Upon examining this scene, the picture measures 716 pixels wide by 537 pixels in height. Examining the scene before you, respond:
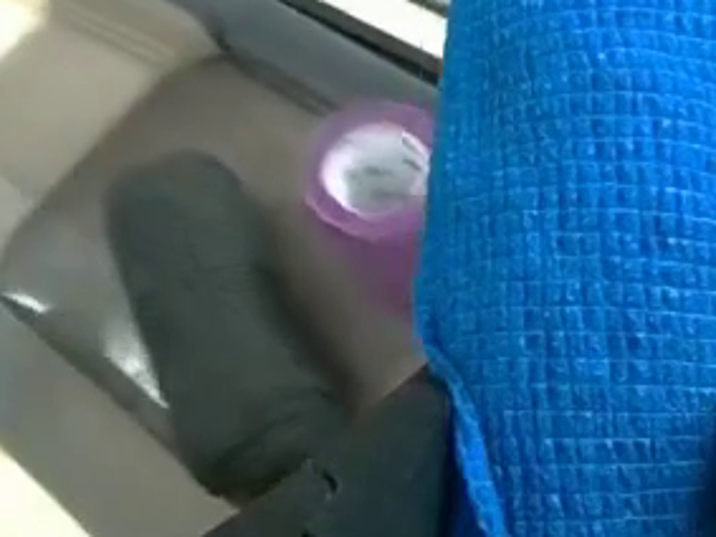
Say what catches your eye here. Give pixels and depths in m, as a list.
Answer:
- purple roll [368, 170]: 0.231 m
- small blue roll [618, 221]: 0.087 m

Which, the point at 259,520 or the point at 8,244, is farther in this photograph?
the point at 8,244

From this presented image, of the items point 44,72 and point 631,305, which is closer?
point 631,305

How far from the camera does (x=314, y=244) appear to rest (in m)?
0.290

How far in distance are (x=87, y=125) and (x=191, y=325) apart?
124 millimetres

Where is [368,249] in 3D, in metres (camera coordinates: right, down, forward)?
(0.004, -0.005, 0.228)

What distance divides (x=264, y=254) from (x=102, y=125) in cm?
11.1

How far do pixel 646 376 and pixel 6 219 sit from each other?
0.290 m

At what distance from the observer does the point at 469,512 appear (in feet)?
0.287

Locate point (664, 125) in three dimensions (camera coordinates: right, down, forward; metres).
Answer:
(0.034, -0.016, 0.087)

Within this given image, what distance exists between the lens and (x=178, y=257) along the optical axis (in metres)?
0.258

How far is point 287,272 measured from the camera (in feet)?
0.946

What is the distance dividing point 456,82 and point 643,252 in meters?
0.032

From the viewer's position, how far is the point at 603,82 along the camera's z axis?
3.48 inches

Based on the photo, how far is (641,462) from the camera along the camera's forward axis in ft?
0.278

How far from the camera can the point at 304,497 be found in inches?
2.76

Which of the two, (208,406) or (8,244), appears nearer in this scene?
(208,406)

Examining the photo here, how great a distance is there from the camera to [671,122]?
87 mm
